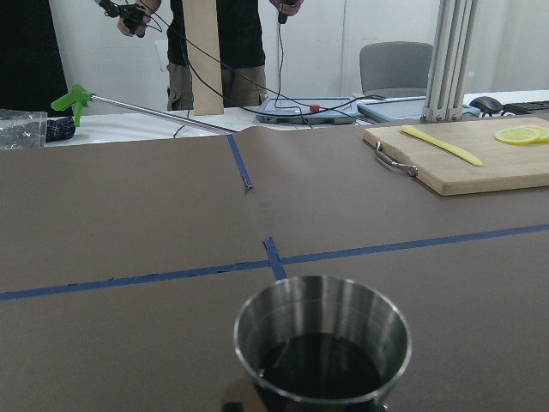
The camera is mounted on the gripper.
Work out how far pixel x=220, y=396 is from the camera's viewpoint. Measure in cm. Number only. 22.8
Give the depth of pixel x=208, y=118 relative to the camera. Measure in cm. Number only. 122.0
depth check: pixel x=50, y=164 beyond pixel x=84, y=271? yes
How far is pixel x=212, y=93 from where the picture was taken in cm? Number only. 123.5
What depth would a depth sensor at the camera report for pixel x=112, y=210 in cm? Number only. 44.1
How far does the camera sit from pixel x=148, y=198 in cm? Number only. 46.6
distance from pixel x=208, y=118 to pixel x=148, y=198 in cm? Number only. 79.9
